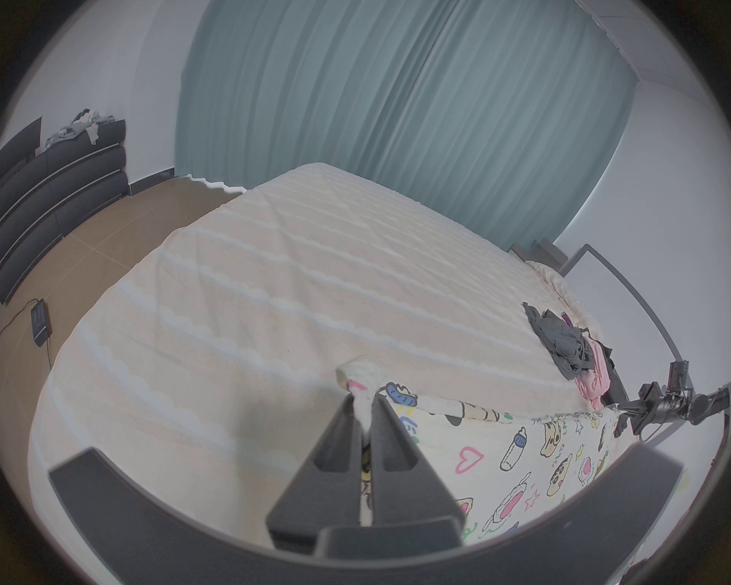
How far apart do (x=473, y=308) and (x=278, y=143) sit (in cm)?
148.7

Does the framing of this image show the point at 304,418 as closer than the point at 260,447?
No

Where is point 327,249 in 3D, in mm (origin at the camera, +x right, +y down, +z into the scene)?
(-65, -76, 345)

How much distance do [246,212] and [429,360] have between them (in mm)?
418

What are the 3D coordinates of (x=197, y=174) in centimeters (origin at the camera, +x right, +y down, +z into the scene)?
(-141.3, -99.8, 119.5)

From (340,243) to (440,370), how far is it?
282mm

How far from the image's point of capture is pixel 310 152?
3.660ft

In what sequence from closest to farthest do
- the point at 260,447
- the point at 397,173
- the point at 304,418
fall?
1. the point at 260,447
2. the point at 304,418
3. the point at 397,173

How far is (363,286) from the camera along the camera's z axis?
1.012 feet

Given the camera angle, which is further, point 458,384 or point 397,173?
point 397,173

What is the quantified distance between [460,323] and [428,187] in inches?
46.80

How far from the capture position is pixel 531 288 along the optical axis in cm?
77.0

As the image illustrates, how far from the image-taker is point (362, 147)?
107.9 centimetres

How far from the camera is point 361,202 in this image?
0.611 m

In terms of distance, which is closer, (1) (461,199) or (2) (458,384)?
(2) (458,384)

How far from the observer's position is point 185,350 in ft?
0.471

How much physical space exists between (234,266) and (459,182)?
1.432 metres

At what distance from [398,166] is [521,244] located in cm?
130.6

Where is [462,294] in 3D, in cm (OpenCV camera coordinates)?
(21.9, 0.6, 41.6)

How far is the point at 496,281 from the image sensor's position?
1.938 ft

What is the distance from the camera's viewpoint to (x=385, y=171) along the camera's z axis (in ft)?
3.827

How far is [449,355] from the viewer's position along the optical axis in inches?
10.59

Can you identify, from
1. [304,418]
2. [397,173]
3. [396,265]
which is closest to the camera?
[304,418]
